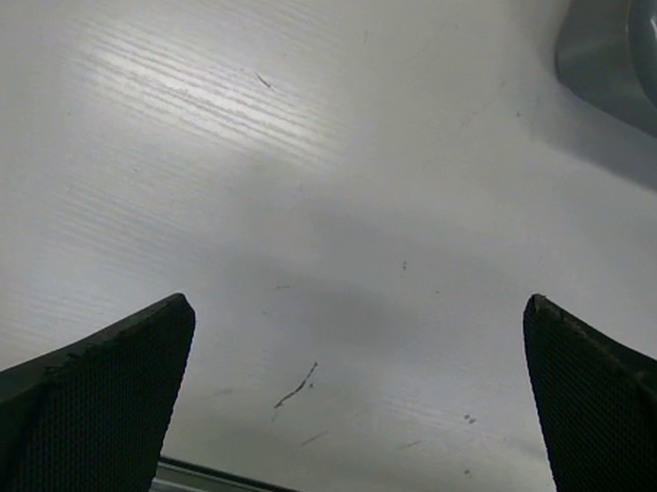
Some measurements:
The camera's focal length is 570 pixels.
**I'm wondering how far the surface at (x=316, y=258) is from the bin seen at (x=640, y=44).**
21.6 centimetres

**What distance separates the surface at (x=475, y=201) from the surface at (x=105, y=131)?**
22.9 centimetres

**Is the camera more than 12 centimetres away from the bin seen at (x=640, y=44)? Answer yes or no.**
yes

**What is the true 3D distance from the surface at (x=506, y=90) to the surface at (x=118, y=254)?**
26.1 centimetres

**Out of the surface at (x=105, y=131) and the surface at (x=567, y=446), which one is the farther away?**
the surface at (x=105, y=131)

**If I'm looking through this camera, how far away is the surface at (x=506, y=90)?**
35.9 centimetres

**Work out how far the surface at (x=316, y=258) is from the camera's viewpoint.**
36.4 centimetres

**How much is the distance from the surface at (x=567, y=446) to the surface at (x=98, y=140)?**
30.9 centimetres

